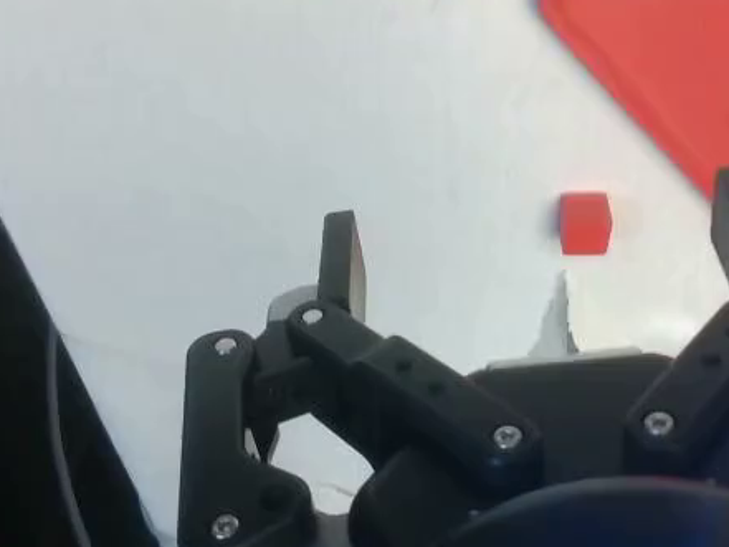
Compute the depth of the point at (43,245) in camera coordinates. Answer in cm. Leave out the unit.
70.3
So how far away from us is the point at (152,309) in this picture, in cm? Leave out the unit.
74.1
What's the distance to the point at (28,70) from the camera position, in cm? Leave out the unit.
61.2
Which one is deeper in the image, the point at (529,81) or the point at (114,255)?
point at (114,255)
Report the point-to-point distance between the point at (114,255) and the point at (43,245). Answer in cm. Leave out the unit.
4.7
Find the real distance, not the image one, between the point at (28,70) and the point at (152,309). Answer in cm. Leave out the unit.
19.9
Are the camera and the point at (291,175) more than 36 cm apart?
yep
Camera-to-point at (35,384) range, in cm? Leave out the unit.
177.3
